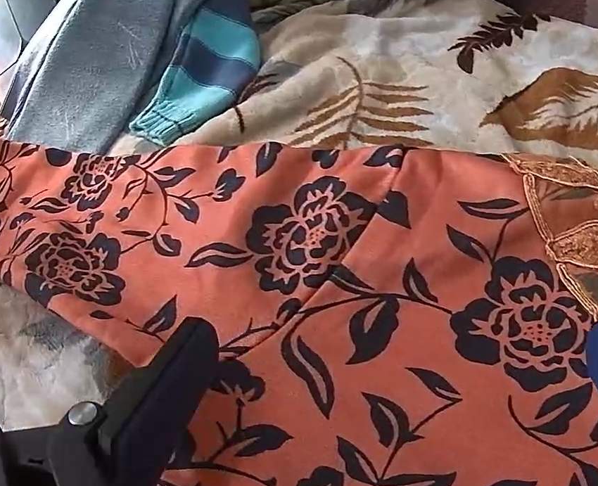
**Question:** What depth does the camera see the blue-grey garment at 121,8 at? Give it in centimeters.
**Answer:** 36.7 centimeters.

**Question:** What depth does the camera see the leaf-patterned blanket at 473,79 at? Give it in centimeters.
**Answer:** 30.2 centimeters.

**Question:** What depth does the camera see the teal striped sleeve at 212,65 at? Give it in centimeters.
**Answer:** 37.6 centimeters.

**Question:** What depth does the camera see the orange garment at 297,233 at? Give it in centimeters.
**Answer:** 23.0 centimeters.

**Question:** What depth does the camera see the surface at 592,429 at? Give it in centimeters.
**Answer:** 13.8 centimeters.

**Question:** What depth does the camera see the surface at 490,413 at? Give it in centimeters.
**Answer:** 15.7 centimeters.

